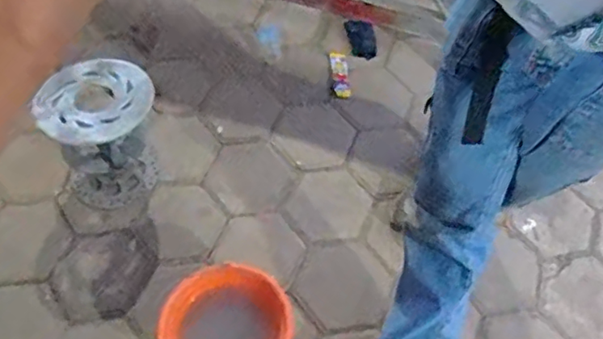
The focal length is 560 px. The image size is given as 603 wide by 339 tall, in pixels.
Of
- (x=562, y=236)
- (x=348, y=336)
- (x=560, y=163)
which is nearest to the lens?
(x=560, y=163)

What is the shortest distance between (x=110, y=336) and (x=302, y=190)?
1.720ft

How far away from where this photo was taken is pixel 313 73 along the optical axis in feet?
4.815

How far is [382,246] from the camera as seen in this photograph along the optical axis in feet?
4.072

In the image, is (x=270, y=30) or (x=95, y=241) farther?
(x=270, y=30)

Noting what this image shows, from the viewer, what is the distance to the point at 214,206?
129.4 centimetres

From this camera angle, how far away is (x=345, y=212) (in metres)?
1.289

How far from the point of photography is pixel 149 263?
1.236 meters

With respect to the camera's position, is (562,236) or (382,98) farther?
(382,98)

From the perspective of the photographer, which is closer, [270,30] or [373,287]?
[373,287]

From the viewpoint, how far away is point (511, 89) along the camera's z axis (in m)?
0.656

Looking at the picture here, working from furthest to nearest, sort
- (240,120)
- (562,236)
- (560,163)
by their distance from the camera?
(240,120) → (562,236) → (560,163)

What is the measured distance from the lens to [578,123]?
0.614m

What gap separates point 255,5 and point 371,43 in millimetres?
343

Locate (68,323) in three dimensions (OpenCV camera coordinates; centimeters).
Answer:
(-48.7, 32.2, 116.4)

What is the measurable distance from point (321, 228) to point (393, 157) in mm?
244

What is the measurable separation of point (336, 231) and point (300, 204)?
4.31 inches

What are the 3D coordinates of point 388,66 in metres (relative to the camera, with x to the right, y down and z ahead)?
(0.229, -0.271, 1.467)

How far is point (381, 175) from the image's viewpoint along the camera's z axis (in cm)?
131.4

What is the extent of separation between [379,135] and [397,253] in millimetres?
302

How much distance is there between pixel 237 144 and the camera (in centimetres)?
137.5

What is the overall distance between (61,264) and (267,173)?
1.638ft

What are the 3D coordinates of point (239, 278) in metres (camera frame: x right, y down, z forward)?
(-0.123, 0.218, 1.112)
